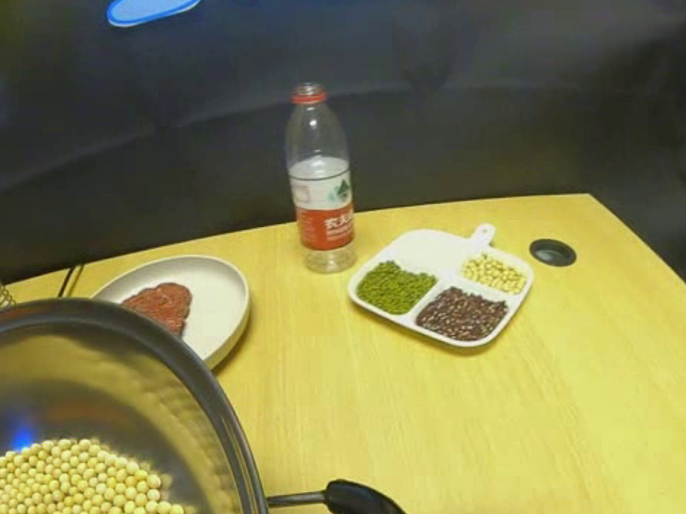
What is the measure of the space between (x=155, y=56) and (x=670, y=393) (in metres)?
0.649

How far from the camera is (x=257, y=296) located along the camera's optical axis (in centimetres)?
49.7

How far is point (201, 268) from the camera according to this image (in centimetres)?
51.8

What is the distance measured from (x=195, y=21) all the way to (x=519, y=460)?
23.01 inches

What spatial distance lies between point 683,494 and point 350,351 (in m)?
0.315

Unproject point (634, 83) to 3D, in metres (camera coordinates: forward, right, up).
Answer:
(0.511, 0.391, 0.299)

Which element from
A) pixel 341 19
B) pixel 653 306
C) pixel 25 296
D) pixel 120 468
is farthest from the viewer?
pixel 25 296

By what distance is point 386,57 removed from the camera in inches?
20.20

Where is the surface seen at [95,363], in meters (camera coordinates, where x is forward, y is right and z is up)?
(0.193, -0.118, -0.052)

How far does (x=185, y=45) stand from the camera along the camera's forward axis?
1.554ft

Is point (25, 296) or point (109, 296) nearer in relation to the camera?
point (109, 296)

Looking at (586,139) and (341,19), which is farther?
(586,139)

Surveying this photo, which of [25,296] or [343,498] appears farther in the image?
[25,296]

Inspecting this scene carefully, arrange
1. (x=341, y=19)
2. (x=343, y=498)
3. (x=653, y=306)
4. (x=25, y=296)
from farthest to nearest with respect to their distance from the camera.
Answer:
(x=25, y=296) → (x=341, y=19) → (x=653, y=306) → (x=343, y=498)

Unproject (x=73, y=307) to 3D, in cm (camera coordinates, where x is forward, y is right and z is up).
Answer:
(19.1, -12.5, -2.1)

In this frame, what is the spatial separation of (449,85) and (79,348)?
0.519 m

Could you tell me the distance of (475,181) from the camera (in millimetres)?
617

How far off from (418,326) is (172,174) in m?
0.386

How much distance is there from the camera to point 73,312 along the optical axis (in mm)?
190

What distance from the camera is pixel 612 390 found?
0.324 m

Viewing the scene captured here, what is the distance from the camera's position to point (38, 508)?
0.532 ft

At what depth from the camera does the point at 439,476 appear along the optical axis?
28.5cm

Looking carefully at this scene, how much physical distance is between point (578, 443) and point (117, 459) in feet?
1.013
